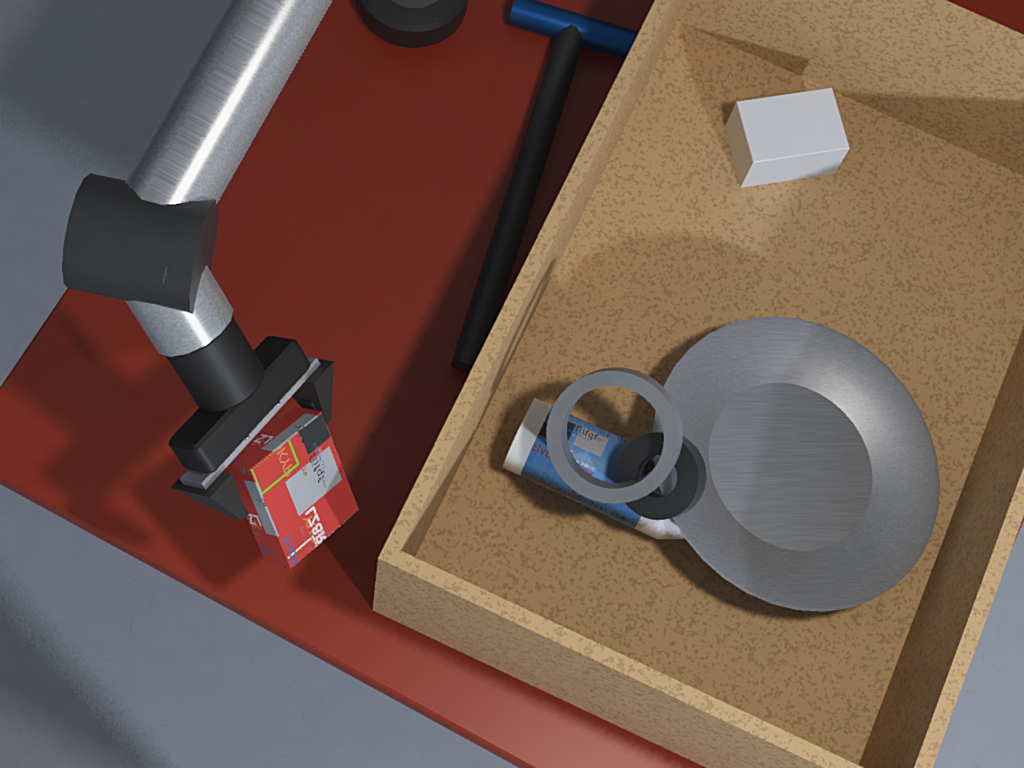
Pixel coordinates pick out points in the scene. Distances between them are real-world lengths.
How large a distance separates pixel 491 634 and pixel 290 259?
37.9 centimetres

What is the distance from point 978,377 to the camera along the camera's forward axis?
1488mm

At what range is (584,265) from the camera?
1.487 m

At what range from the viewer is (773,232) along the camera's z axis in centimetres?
151.4

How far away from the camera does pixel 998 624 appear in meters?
2.359

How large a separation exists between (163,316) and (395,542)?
8.90 inches

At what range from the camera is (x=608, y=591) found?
4.584 feet

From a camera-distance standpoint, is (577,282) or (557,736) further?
(577,282)

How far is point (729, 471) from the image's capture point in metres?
1.387

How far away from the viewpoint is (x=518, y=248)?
1472mm

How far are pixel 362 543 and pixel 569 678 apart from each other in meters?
0.208

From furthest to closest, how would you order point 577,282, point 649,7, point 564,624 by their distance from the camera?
point 649,7 > point 577,282 > point 564,624

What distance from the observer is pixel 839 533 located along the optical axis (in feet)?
4.575

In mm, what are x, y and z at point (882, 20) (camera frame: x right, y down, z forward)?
(300, -295, 1447)

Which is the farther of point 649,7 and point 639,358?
point 649,7

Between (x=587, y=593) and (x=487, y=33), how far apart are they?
0.501 meters

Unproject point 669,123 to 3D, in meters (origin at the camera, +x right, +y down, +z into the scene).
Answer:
(0.136, -0.224, 1.538)

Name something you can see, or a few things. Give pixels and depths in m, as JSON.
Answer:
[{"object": "plate", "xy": [803, 464], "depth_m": 1.408}]
